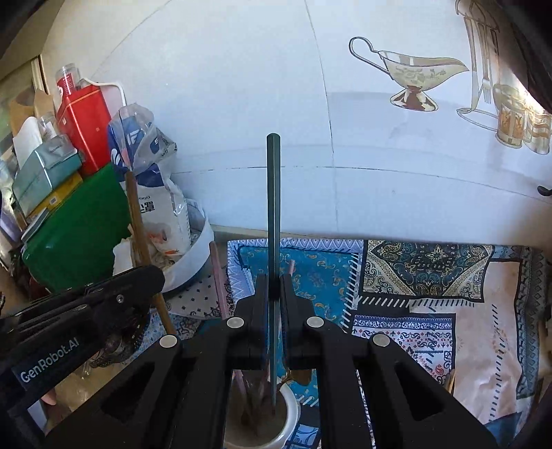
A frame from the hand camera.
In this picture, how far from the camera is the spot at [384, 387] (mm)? 43 mm
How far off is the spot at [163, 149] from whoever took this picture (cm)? 24.1 cm
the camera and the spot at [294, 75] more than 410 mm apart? nope
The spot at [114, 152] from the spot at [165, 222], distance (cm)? 12.1 cm
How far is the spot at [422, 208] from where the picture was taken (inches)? 9.1 in
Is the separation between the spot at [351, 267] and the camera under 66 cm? yep
